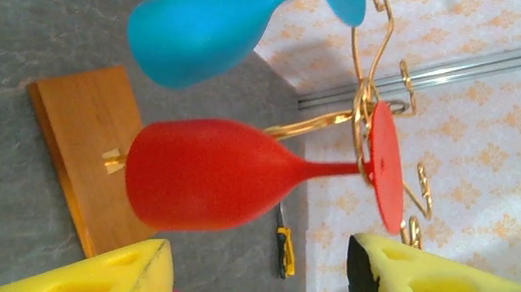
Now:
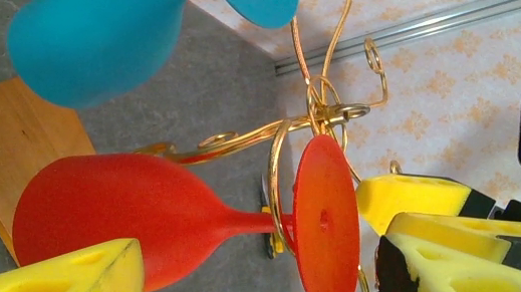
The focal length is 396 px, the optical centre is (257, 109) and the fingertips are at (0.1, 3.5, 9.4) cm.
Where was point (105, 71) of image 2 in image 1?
[208, 53]
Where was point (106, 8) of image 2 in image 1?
[219, 3]
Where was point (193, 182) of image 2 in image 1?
[271, 139]
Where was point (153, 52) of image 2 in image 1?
[245, 42]
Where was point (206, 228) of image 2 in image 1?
[280, 177]
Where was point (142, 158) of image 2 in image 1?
[227, 122]
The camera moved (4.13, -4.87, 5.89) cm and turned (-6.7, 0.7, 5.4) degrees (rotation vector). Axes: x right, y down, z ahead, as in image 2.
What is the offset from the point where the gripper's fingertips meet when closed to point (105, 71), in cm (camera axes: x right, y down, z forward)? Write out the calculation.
In image 1: (208, 53)
Lens distortion: small
Corrected for the turn = (208, 53) rotated by (6.7, -0.7, -5.4) degrees = (194, 10)
Shift in x = 194 - 105 = 89 px
Pixels from centre = 194 - 257 = -63 px
Depth = (focal length × move right - pixels from centre × move ahead) / shift = (396 × 4.13 - (-63) × 5.89) / 89 = (1635.48 - (-371.07)) / 89 = 2006.55 / 89 = 22.5 cm
Right of the camera = (x - centre x) × depth / focal length = (105 - 257) × 22.5 / 396 = -8.6 cm
Down from the camera = (y - centre y) × depth / focal length = (71 - 109) × 22.5 / 396 = -2.2 cm
From the fingertips = (right, down, depth) - fingertips = (-8.6, -2.2, 22.5) - (0.1, 3.5, 9.4) = (-8.7, -5.7, 13.1) cm
Between the fingers? no
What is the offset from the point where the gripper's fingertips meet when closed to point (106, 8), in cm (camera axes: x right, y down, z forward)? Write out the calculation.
In image 1: (219, 3)
Lens distortion: small
Corrected for the turn = (219, 3) rotated by (6.7, -0.7, -5.4) degrees = (200, -44)
Shift in x = 200 - 106 = 94 px
Pixels from centre = 200 - 257 = -57 px
Depth = (focal length × move right - pixels from centre × move ahead) / shift = (396 × 4.13 - (-57) × 5.89) / 94 = (1635.48 - (-335.73)) / 94 = 1971.21 / 94 = 21.0 cm
Right of the camera = (x - centre x) × depth / focal length = (106 - 257) × 21.0 / 396 = -8.0 cm
Down from the camera = (y - centre y) × depth / focal length = (8 - 109) × 21.0 / 396 = -5.4 cm
From the fingertips = (right, down, depth) - fingertips = (-8.0, -5.4, 21.0) - (0.1, 3.5, 9.4) = (-8.1, -8.9, 11.6) cm
Between the fingers? no
